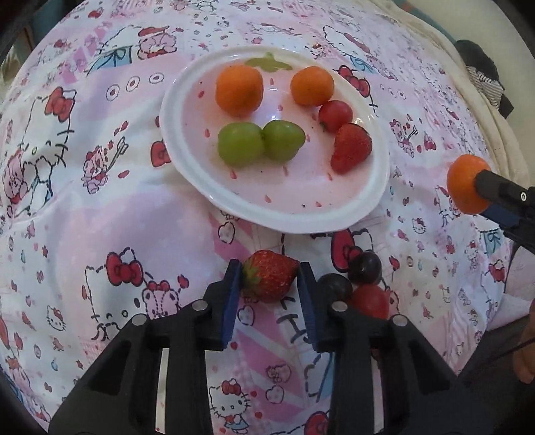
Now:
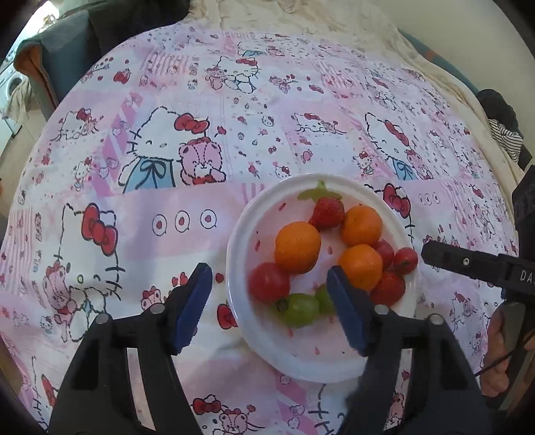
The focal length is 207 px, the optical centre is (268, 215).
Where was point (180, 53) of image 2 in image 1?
out of view
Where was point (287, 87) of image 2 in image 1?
[246, 7]
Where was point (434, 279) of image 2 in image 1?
[409, 162]
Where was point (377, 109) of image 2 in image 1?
[337, 26]
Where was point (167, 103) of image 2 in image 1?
[134, 23]
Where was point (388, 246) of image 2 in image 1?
[345, 104]
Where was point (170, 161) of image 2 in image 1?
[129, 47]
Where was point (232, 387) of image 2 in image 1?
[156, 239]
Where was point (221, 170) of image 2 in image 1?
[173, 46]
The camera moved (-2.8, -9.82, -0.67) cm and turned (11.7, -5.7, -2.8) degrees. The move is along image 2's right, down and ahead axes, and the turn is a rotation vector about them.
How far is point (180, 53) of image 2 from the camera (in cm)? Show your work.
Same point in image 1: out of view, so can't triangulate
Depth by eye: about 27.9 cm
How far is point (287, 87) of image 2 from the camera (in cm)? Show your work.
Same point in image 1: (246, 7)
Lens distortion: too large to triangulate
Depth by eye: about 29.2 cm
